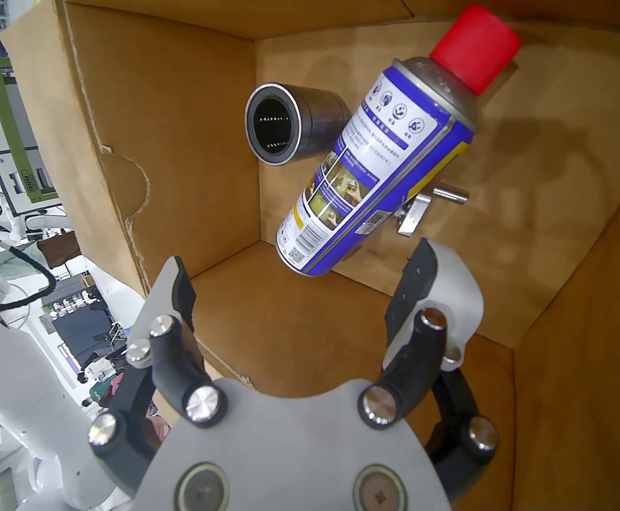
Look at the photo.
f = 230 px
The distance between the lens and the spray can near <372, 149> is 12.7 centimetres.
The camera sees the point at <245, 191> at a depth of 26.4 centimetres.
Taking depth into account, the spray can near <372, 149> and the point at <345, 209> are 4.1 centimetres apart.
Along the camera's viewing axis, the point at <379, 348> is 18.2 centimetres out.
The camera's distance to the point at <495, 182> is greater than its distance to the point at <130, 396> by 7.7 centimetres.
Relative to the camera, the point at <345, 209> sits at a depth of 15.4 centimetres.
